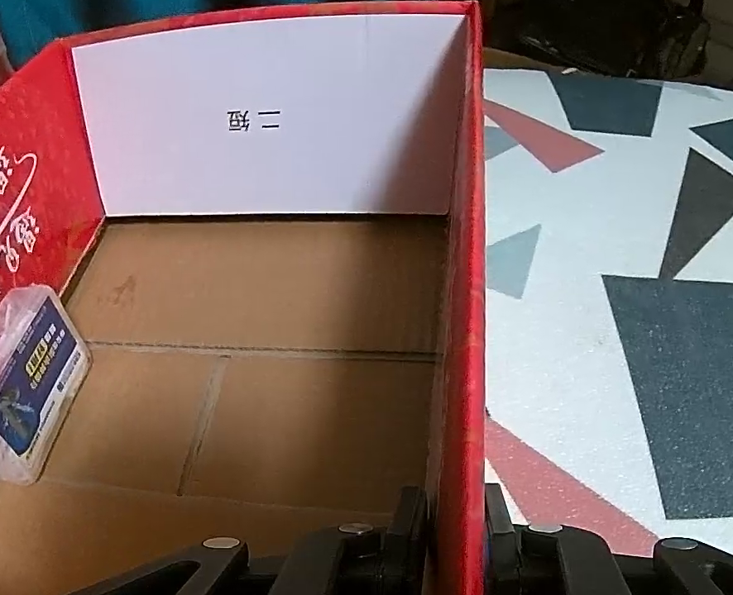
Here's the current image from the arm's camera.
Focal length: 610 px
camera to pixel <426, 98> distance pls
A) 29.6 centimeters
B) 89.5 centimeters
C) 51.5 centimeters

A)

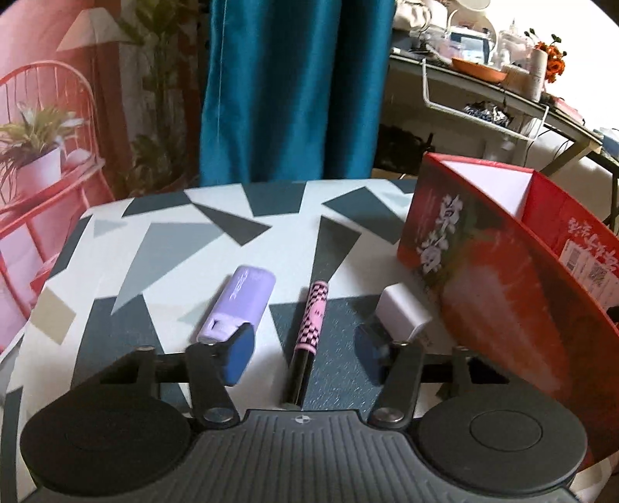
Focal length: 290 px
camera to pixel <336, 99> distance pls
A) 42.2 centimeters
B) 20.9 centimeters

A)

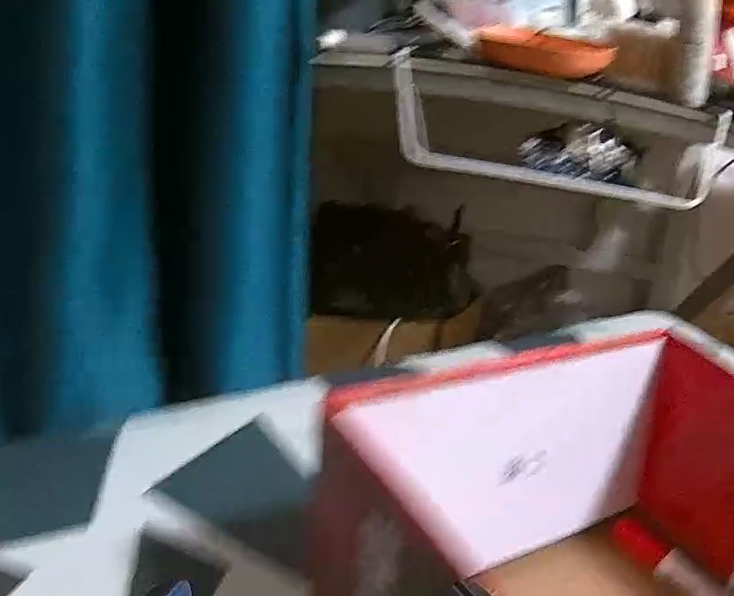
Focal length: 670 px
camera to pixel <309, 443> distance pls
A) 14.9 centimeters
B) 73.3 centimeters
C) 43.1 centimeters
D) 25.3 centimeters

C)

